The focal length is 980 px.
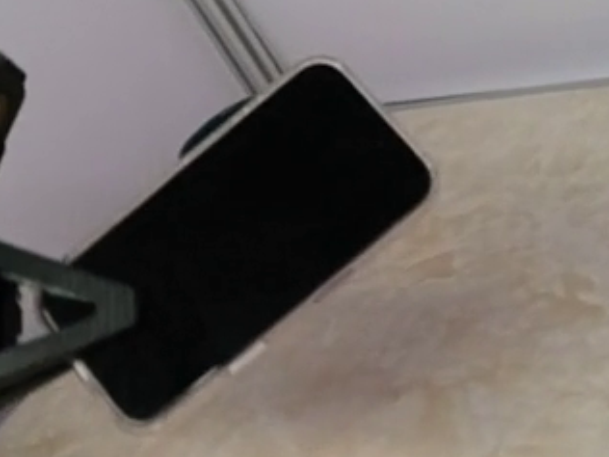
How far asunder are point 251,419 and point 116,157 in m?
0.386

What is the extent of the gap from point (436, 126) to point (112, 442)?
351 millimetres

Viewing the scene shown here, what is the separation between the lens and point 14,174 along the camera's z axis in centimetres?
83.3

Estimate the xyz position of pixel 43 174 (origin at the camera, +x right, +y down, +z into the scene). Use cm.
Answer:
(-23.0, -4.9, 85.2)

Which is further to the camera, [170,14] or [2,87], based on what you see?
[170,14]

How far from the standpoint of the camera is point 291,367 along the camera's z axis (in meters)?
0.611

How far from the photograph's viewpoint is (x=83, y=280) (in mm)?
359

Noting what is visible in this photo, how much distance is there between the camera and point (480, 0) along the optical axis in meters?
0.758

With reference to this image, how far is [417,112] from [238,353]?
1.646 ft

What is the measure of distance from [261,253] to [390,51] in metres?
0.537

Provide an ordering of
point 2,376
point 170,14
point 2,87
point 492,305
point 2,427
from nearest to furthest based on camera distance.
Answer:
point 2,376
point 2,87
point 492,305
point 2,427
point 170,14

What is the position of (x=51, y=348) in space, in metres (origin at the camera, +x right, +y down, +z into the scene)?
(-0.092, 0.043, 0.349)

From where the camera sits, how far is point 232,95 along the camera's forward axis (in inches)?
38.75

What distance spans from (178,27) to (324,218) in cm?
62.8

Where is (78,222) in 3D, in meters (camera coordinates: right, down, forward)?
(-0.204, -0.006, 0.873)

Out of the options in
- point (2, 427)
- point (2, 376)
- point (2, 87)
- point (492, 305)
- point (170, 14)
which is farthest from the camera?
point (170, 14)

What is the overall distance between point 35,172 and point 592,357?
1.785 ft

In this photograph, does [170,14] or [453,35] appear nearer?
[453,35]

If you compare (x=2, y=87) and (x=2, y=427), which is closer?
(x=2, y=87)

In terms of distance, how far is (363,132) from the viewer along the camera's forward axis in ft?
1.191

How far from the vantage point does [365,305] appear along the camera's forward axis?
24.57 inches

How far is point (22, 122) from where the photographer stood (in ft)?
2.751

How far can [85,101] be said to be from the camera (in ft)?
2.884
